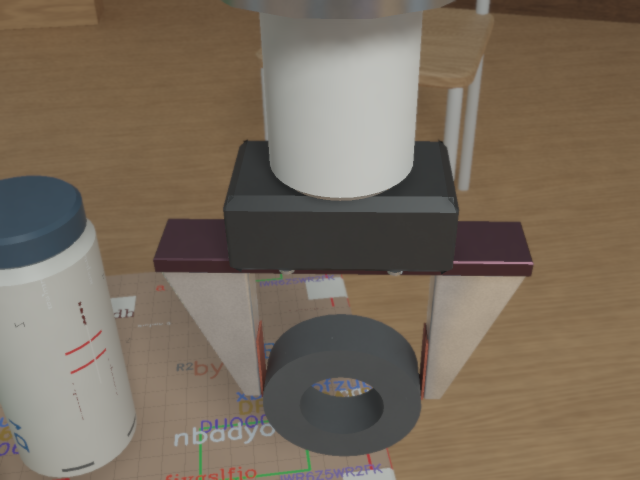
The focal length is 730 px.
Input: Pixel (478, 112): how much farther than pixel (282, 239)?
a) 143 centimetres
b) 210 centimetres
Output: b
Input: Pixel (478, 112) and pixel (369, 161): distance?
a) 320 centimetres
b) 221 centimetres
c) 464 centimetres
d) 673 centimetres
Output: b
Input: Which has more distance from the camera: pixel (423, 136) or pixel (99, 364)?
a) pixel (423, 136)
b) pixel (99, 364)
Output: a
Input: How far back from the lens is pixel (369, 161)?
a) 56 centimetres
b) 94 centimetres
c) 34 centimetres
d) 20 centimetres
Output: d
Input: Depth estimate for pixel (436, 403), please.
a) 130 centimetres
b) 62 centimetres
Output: a
